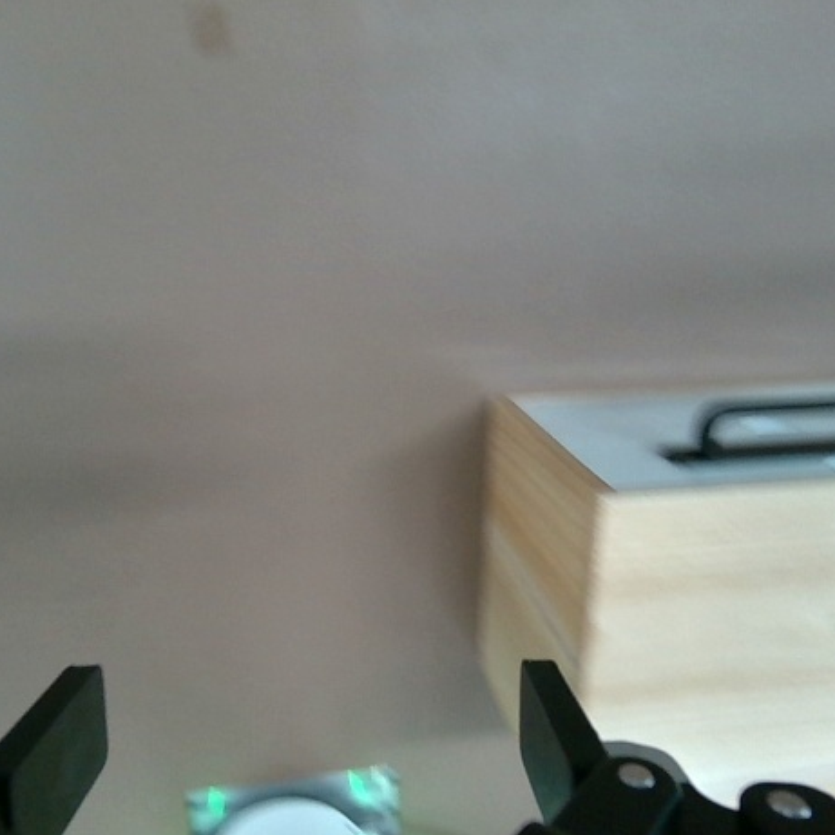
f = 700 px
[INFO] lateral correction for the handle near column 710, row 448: Right.
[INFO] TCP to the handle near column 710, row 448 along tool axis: 26.8 centimeters.
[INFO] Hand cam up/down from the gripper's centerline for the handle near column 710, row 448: Up.
